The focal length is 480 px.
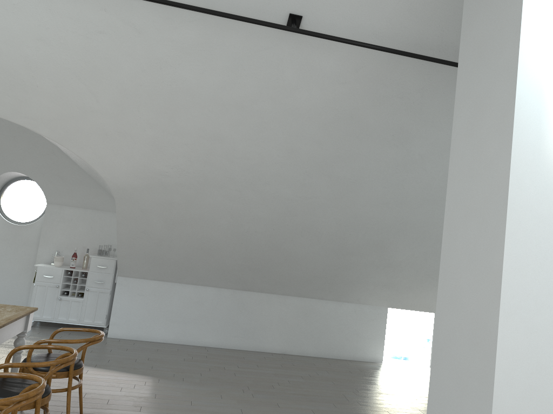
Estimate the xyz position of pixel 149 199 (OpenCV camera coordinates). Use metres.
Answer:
(-1.58, 0.09, 5.95)

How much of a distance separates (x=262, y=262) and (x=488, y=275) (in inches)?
171

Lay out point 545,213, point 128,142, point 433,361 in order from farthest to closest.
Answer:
point 128,142, point 433,361, point 545,213

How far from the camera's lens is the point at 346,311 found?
7843mm

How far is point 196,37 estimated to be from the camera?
4.32m

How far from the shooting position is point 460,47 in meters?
3.68

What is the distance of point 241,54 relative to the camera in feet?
14.6

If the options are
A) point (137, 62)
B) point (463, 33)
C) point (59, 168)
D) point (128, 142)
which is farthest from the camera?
point (59, 168)

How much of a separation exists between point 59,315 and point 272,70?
5.16m

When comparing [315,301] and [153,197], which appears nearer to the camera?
[153,197]

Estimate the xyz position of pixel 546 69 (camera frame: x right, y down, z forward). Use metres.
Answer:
(1.69, -0.77, 2.99)

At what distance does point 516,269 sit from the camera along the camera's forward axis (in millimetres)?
2824

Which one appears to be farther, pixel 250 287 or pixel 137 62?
pixel 250 287

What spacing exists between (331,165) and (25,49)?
3.30 metres

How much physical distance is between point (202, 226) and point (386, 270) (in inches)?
112

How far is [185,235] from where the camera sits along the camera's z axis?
6.49 metres

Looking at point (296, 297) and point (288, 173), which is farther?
point (296, 297)

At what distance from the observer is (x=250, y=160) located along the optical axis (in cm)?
546

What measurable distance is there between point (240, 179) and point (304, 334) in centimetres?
327

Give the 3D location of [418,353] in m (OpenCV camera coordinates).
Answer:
(5.98, 6.79, 20.19)

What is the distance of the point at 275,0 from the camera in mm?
4070

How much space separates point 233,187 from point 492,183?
3353mm

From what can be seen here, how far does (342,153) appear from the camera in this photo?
5389mm
